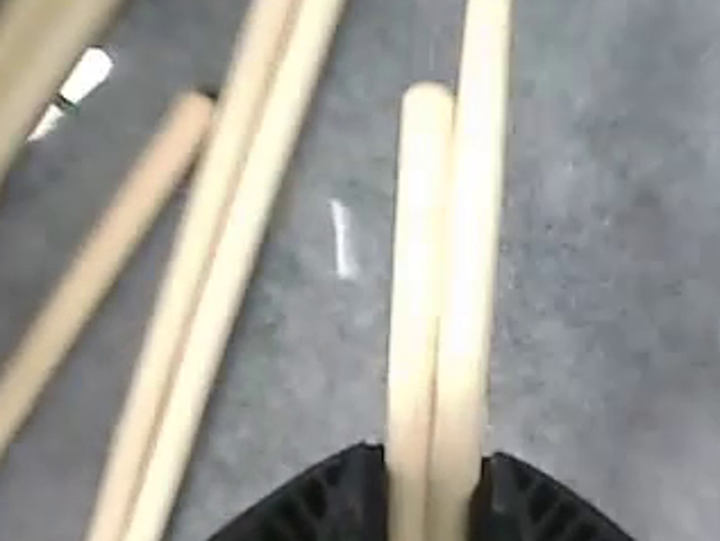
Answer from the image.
How far does point 478,496 lie from the point of view of this shot?
A) 9.3 inches
B) 5.0 inches

B)

How far does the grey mat at 664,114 lie from the point of view of this shot?
A) 3.8 inches
B) 8.6 inches
C) 5.8 inches

C)

How far does point 148,508 lie from the point of view of this shot?
A) 2.8 inches
B) 4.4 inches
C) 7.0 inches

C)

